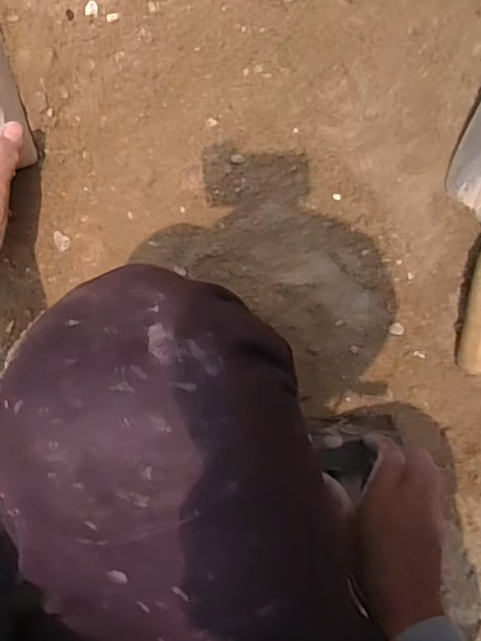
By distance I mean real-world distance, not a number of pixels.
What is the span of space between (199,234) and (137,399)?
377 millimetres

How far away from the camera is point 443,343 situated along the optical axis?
62.1 cm

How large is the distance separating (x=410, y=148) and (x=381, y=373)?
22.8 cm

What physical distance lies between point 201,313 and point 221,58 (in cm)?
37.8

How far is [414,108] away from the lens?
1.780 feet

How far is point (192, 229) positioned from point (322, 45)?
0.681 feet

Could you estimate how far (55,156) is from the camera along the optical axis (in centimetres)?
53.2

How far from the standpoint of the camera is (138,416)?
0.200m

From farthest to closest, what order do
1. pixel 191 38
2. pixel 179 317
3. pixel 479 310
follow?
pixel 479 310, pixel 191 38, pixel 179 317

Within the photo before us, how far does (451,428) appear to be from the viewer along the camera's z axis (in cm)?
64.9

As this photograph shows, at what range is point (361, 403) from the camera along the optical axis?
0.626 metres

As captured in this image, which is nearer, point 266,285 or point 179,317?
point 179,317

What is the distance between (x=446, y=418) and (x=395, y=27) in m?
0.392

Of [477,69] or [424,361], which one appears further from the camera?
[424,361]

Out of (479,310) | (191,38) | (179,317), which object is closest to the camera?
(179,317)

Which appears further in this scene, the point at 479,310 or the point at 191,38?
the point at 479,310

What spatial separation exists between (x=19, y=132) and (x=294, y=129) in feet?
0.833

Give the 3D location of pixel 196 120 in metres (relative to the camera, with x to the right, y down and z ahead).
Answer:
(-0.043, -0.193, 0.536)

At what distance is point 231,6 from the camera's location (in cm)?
51.5

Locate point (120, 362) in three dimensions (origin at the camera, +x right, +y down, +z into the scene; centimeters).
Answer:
(-4.4, 1.4, 20.7)

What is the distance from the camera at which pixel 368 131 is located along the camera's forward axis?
0.543 m

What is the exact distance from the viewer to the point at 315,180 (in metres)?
0.564

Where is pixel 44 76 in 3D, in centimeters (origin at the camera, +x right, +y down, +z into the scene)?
(-18.6, -23.1, 50.7)
